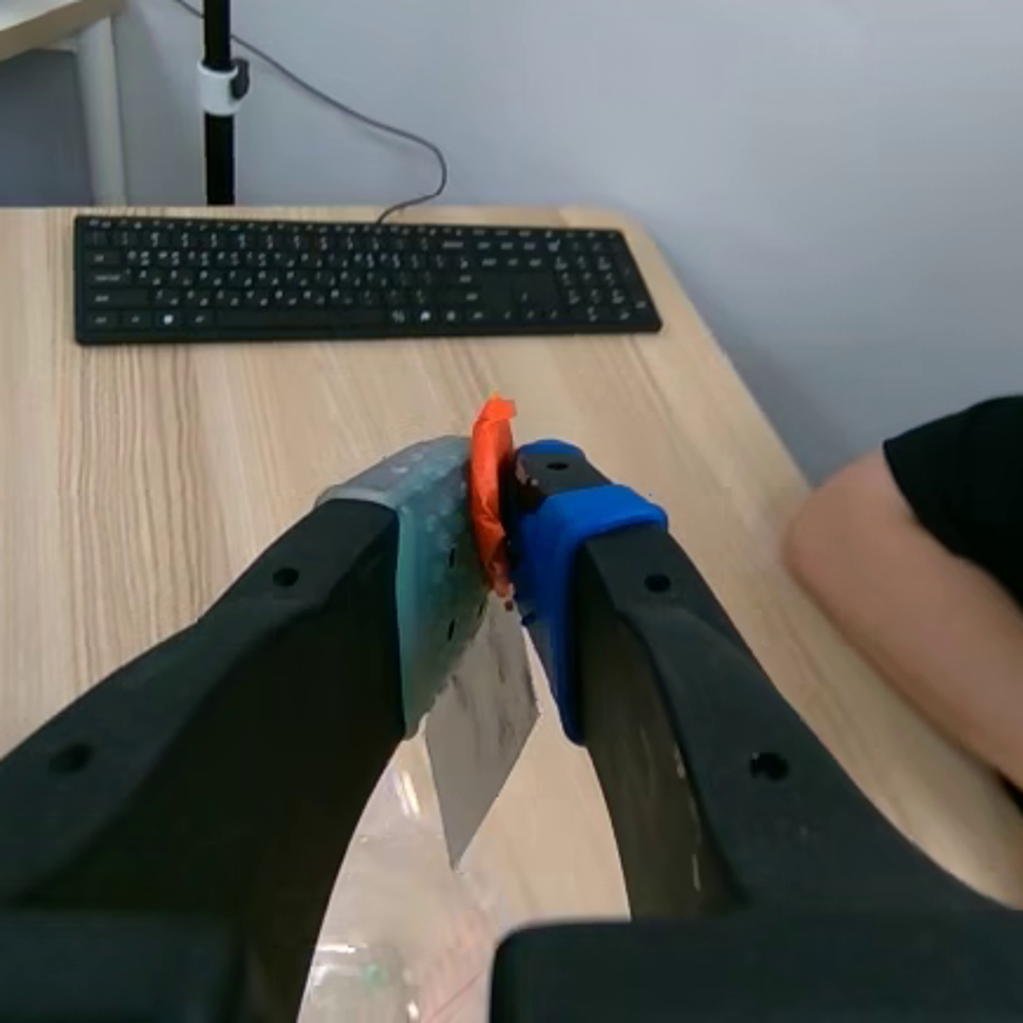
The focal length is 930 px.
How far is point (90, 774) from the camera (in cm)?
6.2
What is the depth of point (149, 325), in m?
0.584
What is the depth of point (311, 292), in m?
0.641
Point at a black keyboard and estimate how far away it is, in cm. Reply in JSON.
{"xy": [365, 273], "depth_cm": 66.6}
